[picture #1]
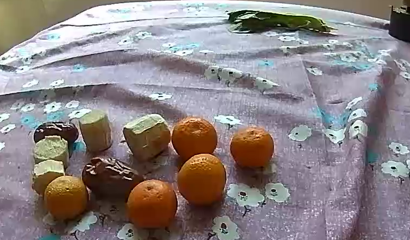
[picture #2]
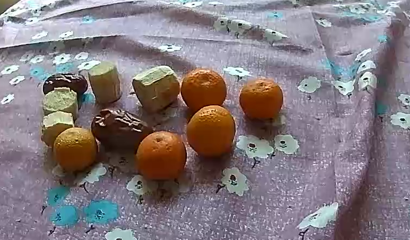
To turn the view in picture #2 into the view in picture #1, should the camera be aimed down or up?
up
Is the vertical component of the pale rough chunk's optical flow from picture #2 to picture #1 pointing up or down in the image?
down
